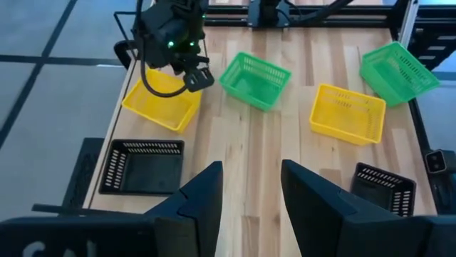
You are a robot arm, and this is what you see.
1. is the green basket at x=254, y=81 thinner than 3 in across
no
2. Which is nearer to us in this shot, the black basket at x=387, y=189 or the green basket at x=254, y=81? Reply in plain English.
For the black basket at x=387, y=189 versus the green basket at x=254, y=81, closer to the camera is the black basket.
